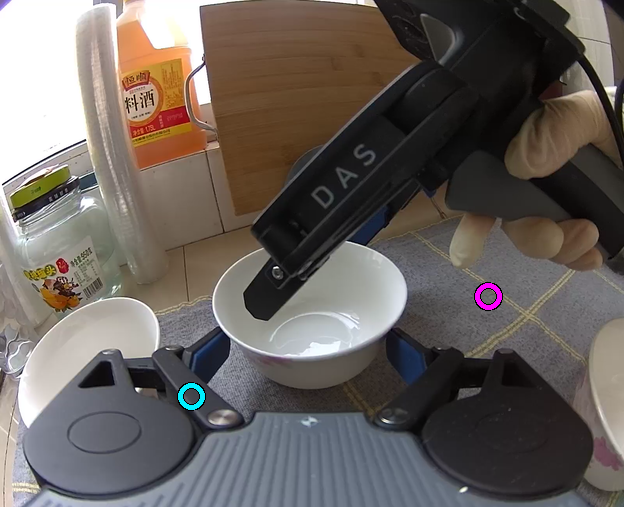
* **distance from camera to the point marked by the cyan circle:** 6.7cm.
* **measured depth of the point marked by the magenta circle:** 21.2cm.
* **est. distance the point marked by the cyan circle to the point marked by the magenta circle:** 23.1cm.
